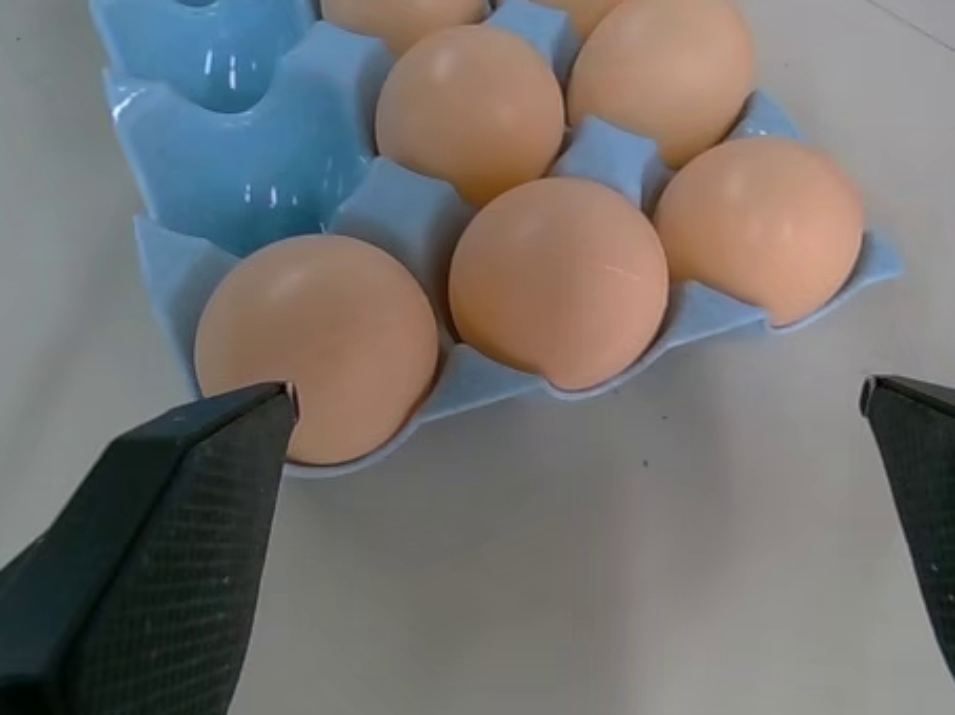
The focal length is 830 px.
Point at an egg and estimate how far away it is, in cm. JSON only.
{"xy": [318, 314], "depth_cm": 13.2}
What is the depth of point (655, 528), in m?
0.15
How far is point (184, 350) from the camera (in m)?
0.14
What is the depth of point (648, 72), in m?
0.19
